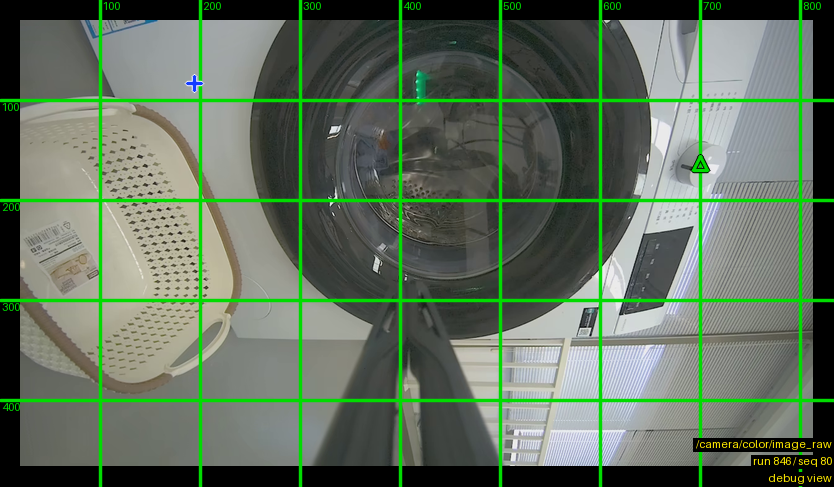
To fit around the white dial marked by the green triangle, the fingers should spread 4.7 cm.
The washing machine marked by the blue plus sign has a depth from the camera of 34.7 cm.
